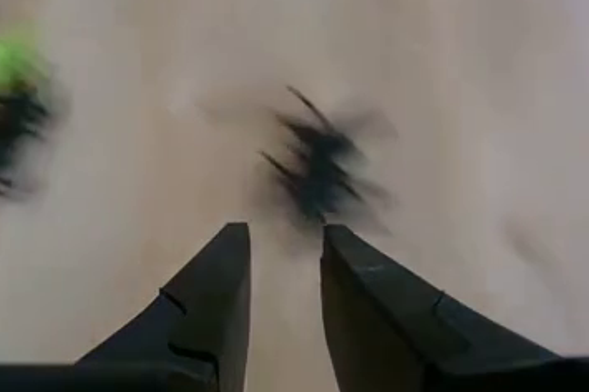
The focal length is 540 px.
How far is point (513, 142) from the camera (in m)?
0.150
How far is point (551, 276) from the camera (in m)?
0.136
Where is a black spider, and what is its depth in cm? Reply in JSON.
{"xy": [316, 180], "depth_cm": 14.8}
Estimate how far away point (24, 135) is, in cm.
15.8
